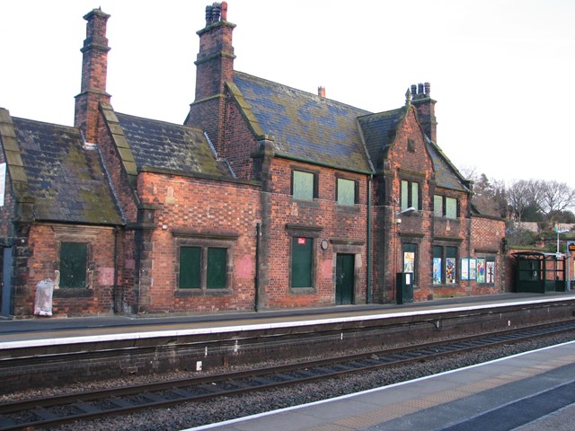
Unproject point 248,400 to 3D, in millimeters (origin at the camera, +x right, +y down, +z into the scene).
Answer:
(-693, 3289, 10258)

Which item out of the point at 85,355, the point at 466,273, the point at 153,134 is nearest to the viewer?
the point at 85,355

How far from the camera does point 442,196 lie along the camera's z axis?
30219 mm

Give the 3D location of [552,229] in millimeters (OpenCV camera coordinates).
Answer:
(31668, 1667, 69250)

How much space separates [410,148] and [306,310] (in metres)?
9.90

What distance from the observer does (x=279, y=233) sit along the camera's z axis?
21766 millimetres

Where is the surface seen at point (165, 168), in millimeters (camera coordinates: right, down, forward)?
(-3962, -1535, 18828)

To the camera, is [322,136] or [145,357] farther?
[322,136]

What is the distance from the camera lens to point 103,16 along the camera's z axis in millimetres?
21109

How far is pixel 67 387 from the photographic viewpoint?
1078 cm

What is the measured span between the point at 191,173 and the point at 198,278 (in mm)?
3533

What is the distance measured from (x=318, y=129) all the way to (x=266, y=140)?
4755 millimetres

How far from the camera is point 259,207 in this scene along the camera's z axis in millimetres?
21125

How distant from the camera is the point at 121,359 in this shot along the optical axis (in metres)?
11.7

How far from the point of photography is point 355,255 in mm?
24875

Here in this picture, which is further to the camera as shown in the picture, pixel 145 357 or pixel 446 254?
pixel 446 254

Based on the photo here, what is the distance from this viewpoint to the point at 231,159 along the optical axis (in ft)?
74.7

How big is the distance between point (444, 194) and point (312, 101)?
28.8 feet

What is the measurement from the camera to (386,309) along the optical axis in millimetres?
21812

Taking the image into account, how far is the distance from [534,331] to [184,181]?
1389cm

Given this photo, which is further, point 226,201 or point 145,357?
point 226,201

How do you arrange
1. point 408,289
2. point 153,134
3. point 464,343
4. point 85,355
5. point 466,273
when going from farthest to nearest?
point 466,273
point 408,289
point 153,134
point 464,343
point 85,355

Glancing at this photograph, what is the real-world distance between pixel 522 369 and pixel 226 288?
10.5 meters
